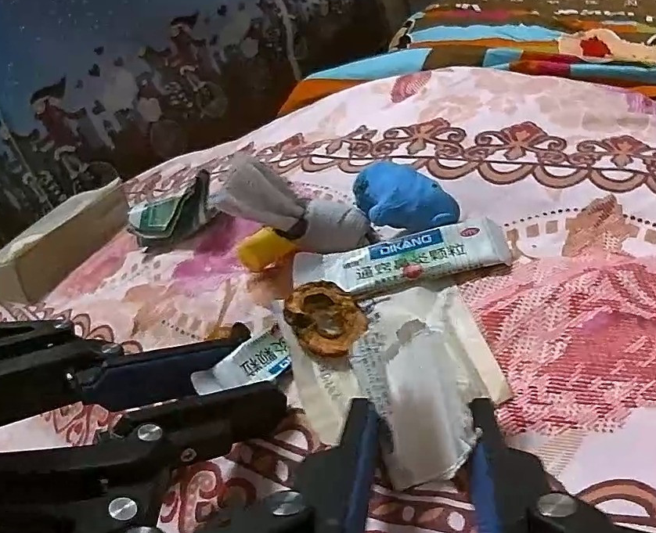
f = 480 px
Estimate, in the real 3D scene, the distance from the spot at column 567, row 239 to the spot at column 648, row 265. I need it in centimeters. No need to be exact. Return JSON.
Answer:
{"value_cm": 3}
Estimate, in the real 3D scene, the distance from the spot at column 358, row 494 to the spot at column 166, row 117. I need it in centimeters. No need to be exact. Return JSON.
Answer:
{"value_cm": 100}
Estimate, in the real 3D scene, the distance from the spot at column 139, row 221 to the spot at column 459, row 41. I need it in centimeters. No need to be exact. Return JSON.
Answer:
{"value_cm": 66}
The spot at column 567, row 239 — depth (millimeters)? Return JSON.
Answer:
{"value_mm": 161}
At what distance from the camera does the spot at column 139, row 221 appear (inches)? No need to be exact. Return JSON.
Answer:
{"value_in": 10}
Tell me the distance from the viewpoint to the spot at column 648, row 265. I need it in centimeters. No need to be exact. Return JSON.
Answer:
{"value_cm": 13}
